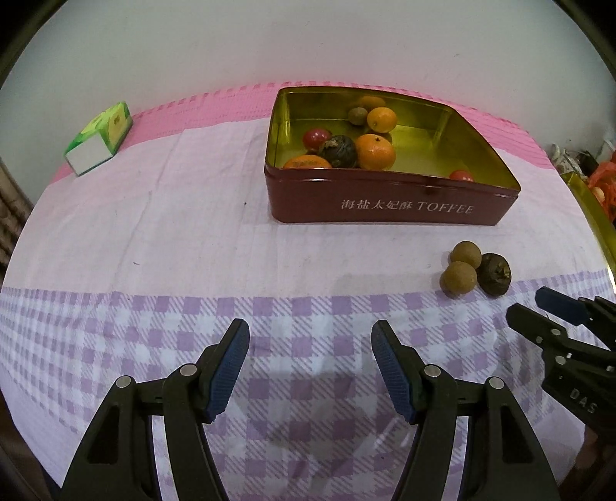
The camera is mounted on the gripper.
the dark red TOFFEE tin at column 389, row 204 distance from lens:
0.167 meters
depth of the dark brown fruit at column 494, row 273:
0.141 meters
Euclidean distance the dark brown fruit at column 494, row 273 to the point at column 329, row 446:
0.167 meters
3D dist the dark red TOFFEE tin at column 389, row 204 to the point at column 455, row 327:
0.103 meters
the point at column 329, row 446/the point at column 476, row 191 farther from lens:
the point at column 476, row 191
